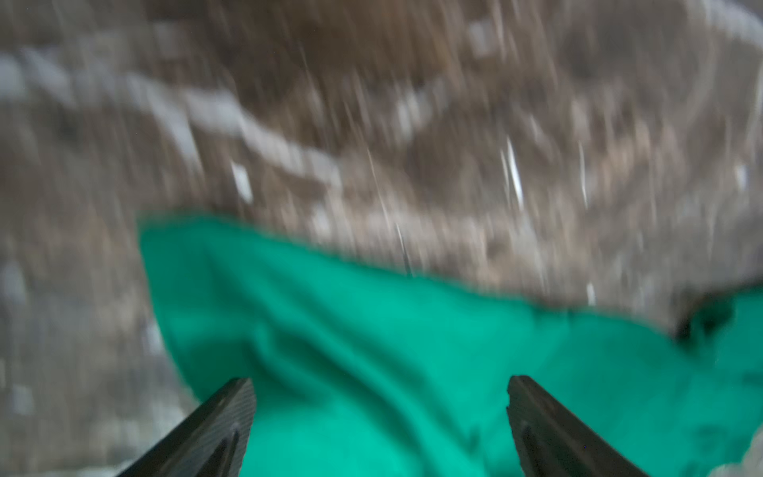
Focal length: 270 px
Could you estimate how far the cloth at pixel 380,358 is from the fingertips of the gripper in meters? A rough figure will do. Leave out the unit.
0.05
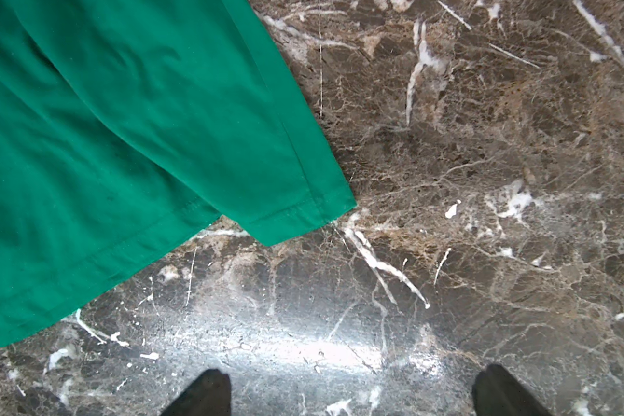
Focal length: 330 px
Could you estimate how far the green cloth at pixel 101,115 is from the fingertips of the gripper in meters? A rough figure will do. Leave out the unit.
0.26
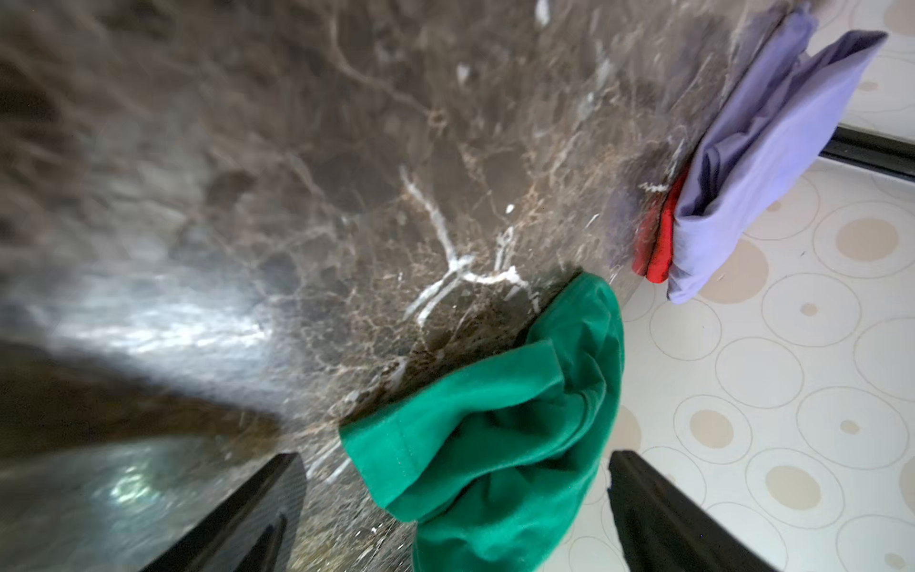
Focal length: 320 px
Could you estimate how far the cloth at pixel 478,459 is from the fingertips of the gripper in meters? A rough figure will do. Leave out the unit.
0.06
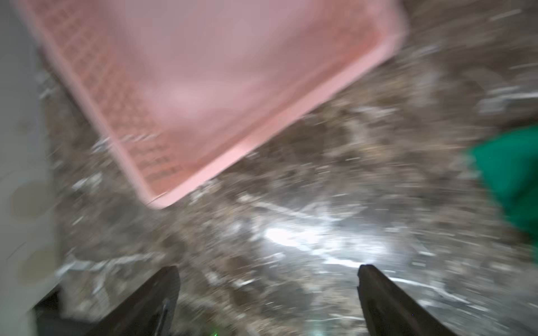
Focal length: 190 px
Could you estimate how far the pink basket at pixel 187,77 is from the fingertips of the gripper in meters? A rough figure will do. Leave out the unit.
0.23
